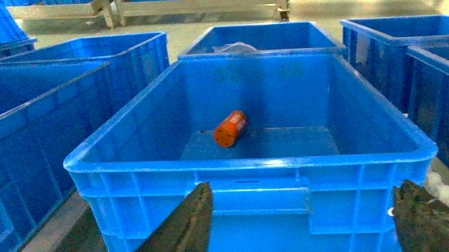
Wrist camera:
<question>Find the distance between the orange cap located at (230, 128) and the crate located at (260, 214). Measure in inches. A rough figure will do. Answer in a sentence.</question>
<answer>The actual distance between the orange cap located at (230, 128) and the crate located at (260, 214) is close to 13 inches.</answer>
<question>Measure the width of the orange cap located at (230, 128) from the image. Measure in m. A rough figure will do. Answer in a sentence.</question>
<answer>The estimated width of the orange cap located at (230, 128) is 0.04 metres.</answer>
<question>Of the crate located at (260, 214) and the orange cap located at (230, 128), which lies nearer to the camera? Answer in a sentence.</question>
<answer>Looking at the crate located at (260, 214) and the orange cap located at (230, 128), the camera sits closer to the crate.</answer>
